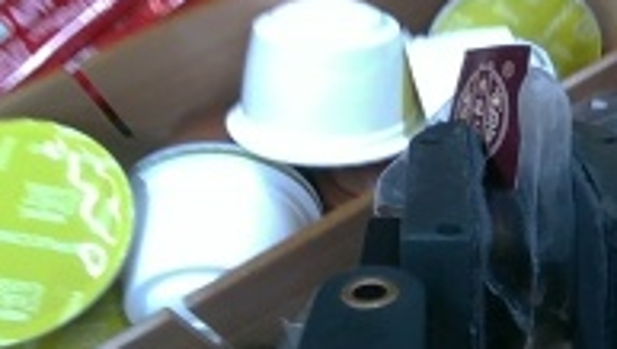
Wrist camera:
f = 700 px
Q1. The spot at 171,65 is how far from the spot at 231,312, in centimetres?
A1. about 7.1 cm

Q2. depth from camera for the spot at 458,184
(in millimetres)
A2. about 86 mm

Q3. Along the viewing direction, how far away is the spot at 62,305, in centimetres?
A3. about 16.1 cm

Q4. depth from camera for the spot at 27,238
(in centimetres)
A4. about 16.6 cm

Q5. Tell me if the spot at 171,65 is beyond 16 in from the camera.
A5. no

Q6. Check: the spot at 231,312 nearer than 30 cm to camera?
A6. yes

